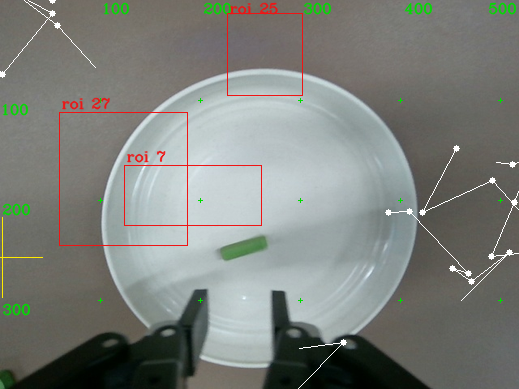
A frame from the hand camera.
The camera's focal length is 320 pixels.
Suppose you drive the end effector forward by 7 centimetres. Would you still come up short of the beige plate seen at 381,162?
no

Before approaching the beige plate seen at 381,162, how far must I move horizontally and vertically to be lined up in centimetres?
8.7 centimetres right and 7.6 centimetres up, then it's aligned.

